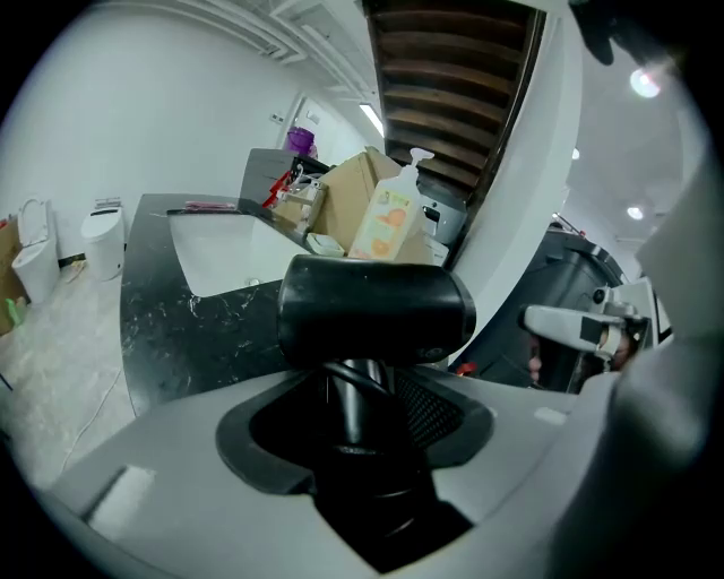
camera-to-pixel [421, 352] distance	10.2 centimeters
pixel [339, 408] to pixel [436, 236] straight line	141.9 centimeters
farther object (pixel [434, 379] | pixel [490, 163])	pixel [490, 163]
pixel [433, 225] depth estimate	125.0 centimeters
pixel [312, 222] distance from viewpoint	52.2 centimeters
